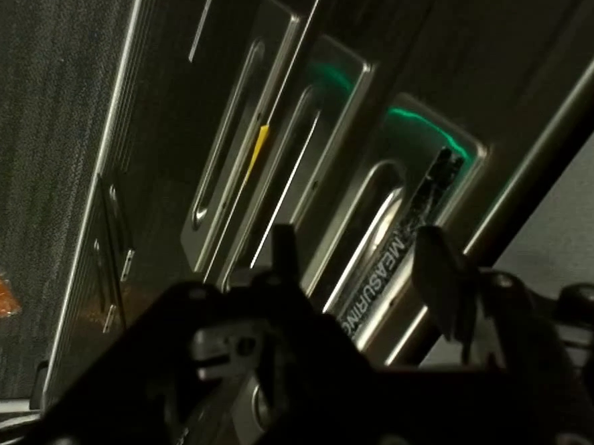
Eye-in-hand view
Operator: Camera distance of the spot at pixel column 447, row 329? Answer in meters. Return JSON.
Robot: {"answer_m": 0.150}
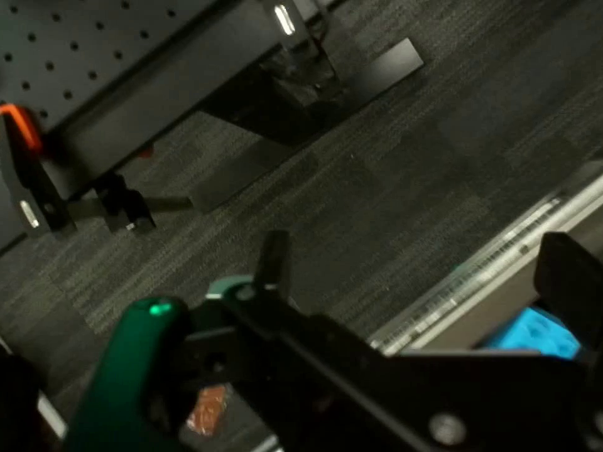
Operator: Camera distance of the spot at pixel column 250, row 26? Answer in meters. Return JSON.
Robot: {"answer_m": 0.326}
